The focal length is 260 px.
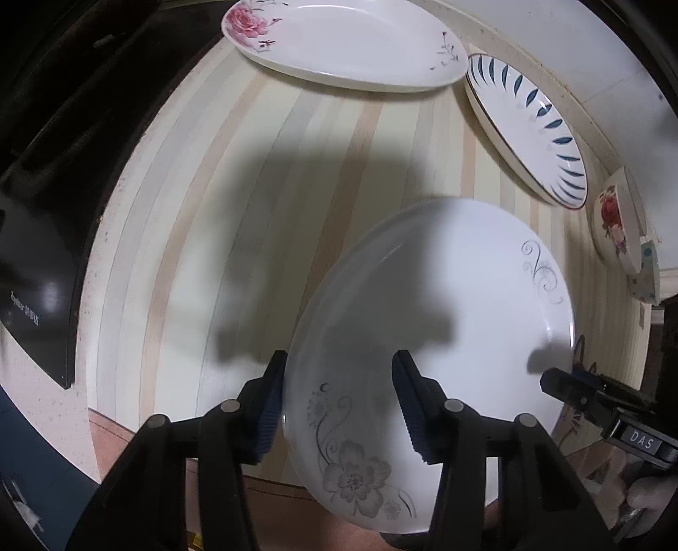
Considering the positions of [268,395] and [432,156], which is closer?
[268,395]

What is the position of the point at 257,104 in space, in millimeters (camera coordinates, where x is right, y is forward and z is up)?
(-63, 154, 136)

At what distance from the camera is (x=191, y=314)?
0.140 metres

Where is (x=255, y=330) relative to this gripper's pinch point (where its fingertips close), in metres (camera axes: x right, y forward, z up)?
(-0.050, 0.017, 0.008)

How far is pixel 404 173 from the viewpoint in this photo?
0.172m

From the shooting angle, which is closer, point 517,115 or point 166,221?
point 166,221

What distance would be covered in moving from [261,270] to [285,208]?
0.041 meters

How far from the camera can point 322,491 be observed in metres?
0.086

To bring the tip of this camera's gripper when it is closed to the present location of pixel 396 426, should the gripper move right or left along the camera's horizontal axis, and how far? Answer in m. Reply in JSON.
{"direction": "right", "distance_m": 0.030}

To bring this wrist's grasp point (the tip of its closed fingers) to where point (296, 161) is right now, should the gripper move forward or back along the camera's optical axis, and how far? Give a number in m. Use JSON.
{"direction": "forward", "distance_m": 0.026}

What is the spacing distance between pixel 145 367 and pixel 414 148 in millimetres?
248

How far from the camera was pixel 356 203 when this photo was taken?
16.3cm

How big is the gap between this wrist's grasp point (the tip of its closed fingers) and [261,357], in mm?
50

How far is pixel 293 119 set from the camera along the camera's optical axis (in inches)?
6.25

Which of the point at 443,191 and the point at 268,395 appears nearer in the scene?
the point at 268,395

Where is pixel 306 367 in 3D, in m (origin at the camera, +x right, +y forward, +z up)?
(-0.014, 0.103, -0.033)

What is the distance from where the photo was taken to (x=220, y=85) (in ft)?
0.488

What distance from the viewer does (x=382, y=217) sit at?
166mm

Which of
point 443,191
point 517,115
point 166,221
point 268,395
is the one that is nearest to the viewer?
point 268,395

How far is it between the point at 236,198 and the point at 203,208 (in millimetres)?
22

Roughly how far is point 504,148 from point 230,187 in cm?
22.3

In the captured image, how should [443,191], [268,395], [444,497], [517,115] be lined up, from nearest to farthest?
[444,497] → [268,395] → [443,191] → [517,115]

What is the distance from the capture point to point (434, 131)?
7.15 inches

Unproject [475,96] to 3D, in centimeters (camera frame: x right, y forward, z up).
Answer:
(11.8, 16.1, 16.6)

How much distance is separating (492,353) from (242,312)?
0.165 meters

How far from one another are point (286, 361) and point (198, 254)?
0.091 m

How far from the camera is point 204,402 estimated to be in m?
0.138
